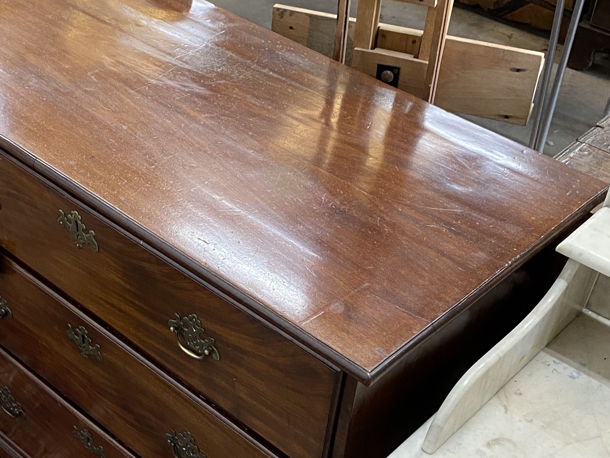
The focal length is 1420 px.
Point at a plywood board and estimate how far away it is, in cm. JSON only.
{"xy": [459, 70], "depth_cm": 242.7}
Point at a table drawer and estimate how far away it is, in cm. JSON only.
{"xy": [130, 285], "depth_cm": 215.6}
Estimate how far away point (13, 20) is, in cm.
244.2
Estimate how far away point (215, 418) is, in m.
2.142
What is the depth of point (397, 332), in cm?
188.1
